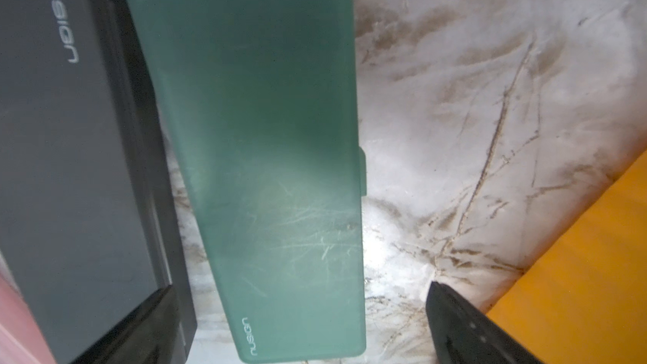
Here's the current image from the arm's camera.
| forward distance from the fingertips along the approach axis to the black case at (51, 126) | 0.9in |
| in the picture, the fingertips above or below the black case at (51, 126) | below |
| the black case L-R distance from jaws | 3.5in left |
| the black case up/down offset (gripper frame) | 2.2in up |
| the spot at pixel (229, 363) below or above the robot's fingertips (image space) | below |
